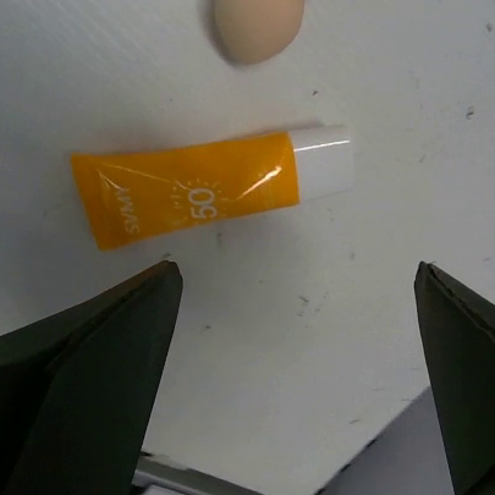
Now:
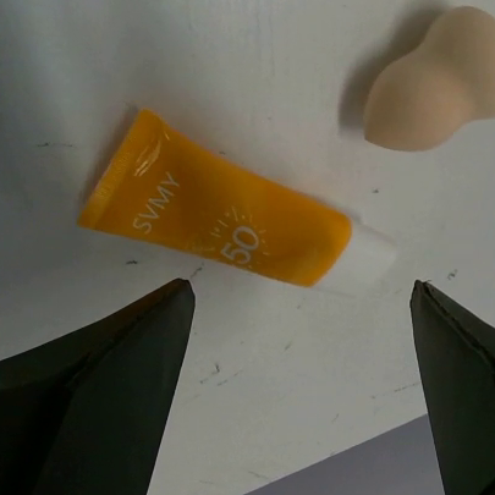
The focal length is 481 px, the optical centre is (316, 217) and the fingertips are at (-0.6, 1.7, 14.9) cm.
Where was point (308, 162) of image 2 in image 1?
[231, 109]
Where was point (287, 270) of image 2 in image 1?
[256, 202]
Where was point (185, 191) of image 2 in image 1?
[136, 190]
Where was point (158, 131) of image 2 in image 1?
[90, 164]
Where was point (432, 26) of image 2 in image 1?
out of view
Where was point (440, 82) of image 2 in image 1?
out of view
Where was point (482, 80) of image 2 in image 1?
out of view
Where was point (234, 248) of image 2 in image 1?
[198, 209]
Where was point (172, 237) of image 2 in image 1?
[156, 225]
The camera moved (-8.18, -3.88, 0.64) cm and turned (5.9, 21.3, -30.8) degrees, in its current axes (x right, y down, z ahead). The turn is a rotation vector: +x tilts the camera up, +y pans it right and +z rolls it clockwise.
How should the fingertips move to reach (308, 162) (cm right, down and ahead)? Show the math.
Same point in image 1: (231, 109)
Lens distortion: small
Corrected for the turn = (231, 109) rotated by (-5.9, -21.3, 30.8) degrees = (103, 68)
Disparity in x = 103 - 308 = -205 px
Pixels from centre = 103 - 316 = -213 px
Depth = (focal length × move right - pixels from centre × move ahead) / disparity = (481 × (-8.18) - (-213) × 0.64) / (-205) = (-3934.58 - (-136.32)) / (-205) = -3798.26 / (-205) = 18.5 cm
Right of the camera = (x - centre x) × depth / focal length = (308 - 316) × 18.5 / 481 = -0.3 cm
Down from the camera = (y - centre y) × depth / focal length = (162 - 217) × 18.5 / 481 = -2.1 cm
Offset = (right, down, depth) - fingertips = (-0.3, -2.1, 18.5) - (-0.6, 1.7, 14.9) = (0.3, -3.8, 3.6) cm
Would closing now pinch that exact spot? no
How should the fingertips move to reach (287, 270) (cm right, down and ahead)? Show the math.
Same point in image 1: (256, 202)
Lens distortion: small
Corrected for the turn = (256, 202) rotated by (-5.9, -21.3, 30.8) degrees = (71, 168)
Disparity in x = 71 - 287 = -216 px
Pixels from centre = 71 - 316 = -245 px
Depth = (focal length × move right - pixels from centre × move ahead) / disparity = (481 × (-8.18) - (-245) × 0.64) / (-216) = (-3934.58 - (-156.8)) / (-216) = -3777.78 / (-216) = 17.5 cm
Right of the camera = (x - centre x) × depth / focal length = (287 - 316) × 17.5 / 481 = -1.1 cm
Down from the camera = (y - centre y) × depth / focal length = (270 - 217) × 17.5 / 481 = 1.9 cm
Offset = (right, down, depth) - fingertips = (-1.1, 1.9, 17.5) - (-0.6, 1.7, 14.9) = (-0.5, 0.2, 2.6) cm
Would closing now pinch that exact spot? no
